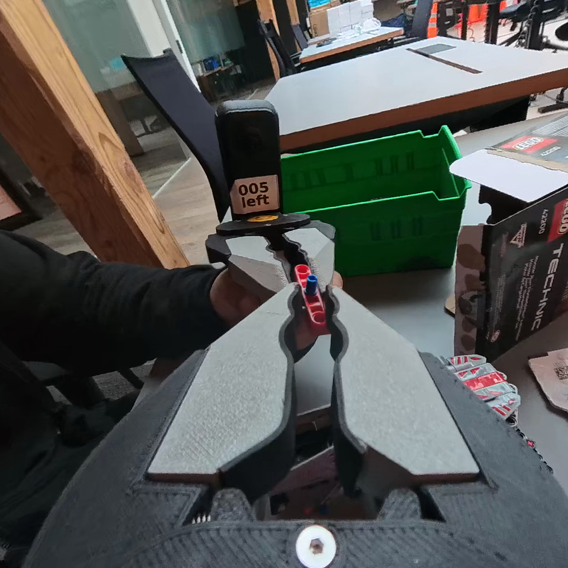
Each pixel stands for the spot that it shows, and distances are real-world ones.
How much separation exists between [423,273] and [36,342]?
1.420ft

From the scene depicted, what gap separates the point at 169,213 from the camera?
324.8cm

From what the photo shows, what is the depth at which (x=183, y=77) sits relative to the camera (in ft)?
4.911

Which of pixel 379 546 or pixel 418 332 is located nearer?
pixel 379 546

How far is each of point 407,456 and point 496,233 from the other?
0.186m

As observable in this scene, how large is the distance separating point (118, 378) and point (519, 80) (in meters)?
1.491

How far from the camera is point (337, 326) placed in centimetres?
10.4

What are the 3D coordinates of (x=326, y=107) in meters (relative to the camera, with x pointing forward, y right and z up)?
(0.909, 0.120, 0.449)

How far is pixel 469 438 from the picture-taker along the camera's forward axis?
0.210 feet

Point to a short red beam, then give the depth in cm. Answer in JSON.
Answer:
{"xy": [315, 313], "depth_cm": 13.8}

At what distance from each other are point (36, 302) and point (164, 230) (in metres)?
0.837

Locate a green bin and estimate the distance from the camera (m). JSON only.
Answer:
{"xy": [372, 202], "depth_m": 0.350}

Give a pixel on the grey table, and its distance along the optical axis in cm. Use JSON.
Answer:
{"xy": [403, 300], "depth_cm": 36.7}

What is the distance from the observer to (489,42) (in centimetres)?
384.5

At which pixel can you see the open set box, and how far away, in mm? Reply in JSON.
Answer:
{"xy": [561, 266], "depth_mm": 243}

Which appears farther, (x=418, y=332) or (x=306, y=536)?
(x=418, y=332)

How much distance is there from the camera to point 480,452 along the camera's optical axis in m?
0.061

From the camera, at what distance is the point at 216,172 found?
1292 millimetres

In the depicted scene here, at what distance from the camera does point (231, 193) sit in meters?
0.283

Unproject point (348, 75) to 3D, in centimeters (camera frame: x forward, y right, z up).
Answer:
(127.0, 24.7, 73.8)
